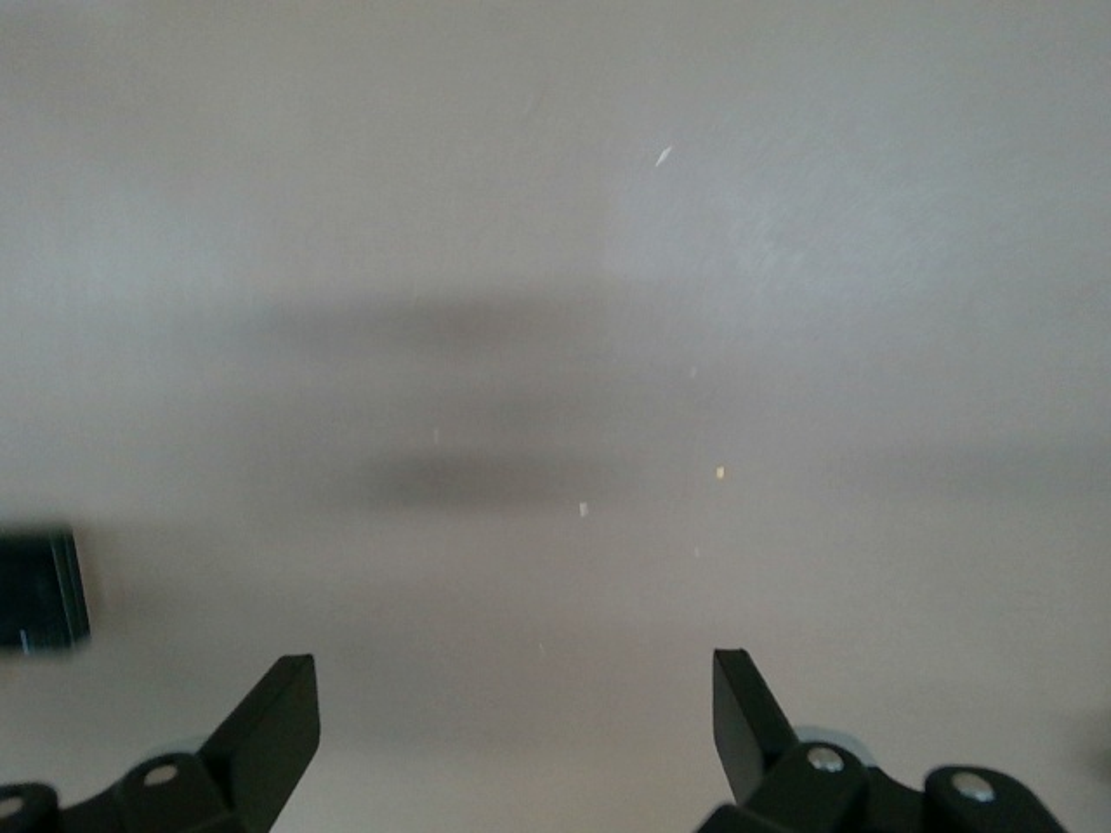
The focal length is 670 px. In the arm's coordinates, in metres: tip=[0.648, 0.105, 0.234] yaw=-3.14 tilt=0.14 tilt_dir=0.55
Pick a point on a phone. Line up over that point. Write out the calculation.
Phone: pixel (39, 589)
Spot straight below the gripper: (583, 448)
Error right in the picture ≈ -0.351 m
Error up in the picture ≈ -0.096 m
Picture right, in the arm's axes = (cos(yaw), sin(yaw)) = (cos(-3.14), sin(-3.14)) = (-1.000, -0.002)
Picture up, in the arm's axes = (-sin(yaw), cos(yaw)) = (0.002, -1.000)
Move = error right × picture right + error up × picture up = -0.351 × (-1.000, -0.002) + (-0.096) × (0.002, -1.000) = (0.351, 0.097) m
Goal = tip + move = (0.648, 0.105) + (0.351, 0.097) = (0.999, 0.202) m
Distance to move = √(0.351² + 0.097²) = 0.364 m
Lined up to begin with (within 0.02 m)? 0.364 ≥ 0.02, so no
